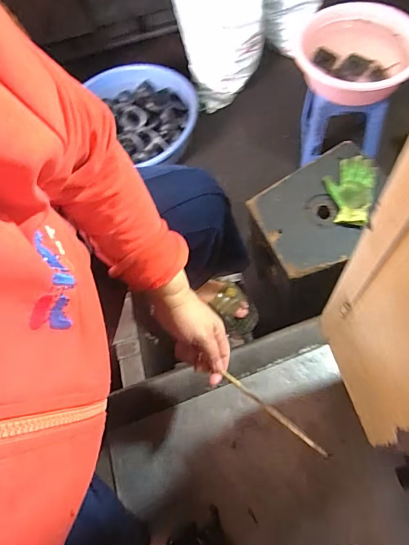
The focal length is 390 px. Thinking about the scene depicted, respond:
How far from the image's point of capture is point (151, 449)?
599mm

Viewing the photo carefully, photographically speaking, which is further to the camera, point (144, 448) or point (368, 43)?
point (368, 43)

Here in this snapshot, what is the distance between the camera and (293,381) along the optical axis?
0.601 metres

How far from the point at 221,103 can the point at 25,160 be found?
6.500 ft

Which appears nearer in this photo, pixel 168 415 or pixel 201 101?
pixel 168 415

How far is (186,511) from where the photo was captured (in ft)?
1.849

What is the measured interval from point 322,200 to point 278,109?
1.063 metres

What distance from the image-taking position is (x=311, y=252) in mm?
986

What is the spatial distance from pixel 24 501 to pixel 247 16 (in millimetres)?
2030

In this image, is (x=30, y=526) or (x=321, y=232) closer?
(x=30, y=526)

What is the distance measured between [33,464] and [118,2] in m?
2.385

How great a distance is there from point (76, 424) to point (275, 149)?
1.879 meters

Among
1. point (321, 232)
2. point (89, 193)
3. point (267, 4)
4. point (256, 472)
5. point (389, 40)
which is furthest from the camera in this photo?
point (267, 4)

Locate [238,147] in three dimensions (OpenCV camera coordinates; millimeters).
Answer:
(185, -676, 1981)

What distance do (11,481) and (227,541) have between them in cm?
44.2

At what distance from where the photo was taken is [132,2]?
6.399ft

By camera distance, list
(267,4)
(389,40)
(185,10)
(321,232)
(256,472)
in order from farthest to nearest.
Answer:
(267,4)
(185,10)
(389,40)
(321,232)
(256,472)

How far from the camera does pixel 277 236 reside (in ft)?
3.279

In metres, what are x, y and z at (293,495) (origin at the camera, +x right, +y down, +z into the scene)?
(0.124, 0.295, 0.549)

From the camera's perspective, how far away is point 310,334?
615 mm

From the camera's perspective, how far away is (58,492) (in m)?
0.224

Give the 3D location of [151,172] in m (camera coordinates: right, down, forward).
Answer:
(-0.075, -0.150, 0.563)

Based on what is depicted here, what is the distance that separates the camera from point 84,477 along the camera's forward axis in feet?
0.823
